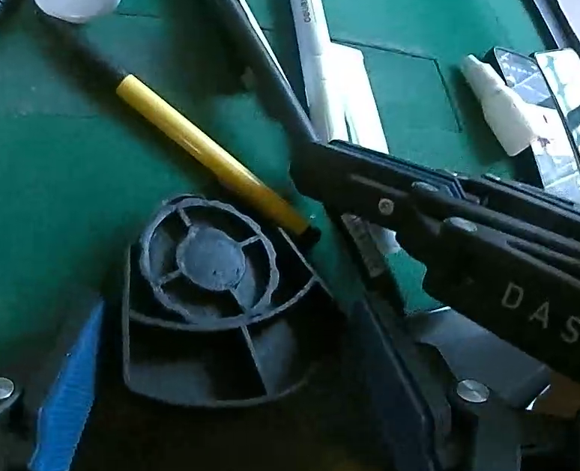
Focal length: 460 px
**Question:** Range to pixel (x=296, y=121)? I need it in inches. A rough figure will do.
**Answer:** 7

**Question:** Give the range difference of pixel (x=421, y=295) relative to pixel (x=463, y=434). I need it in inches. A rough figure will do.
**Answer:** 5

**Question:** Which is nearer to the camera, would you say: pixel (x=349, y=269) or pixel (x=491, y=157)?
**Answer:** pixel (x=349, y=269)

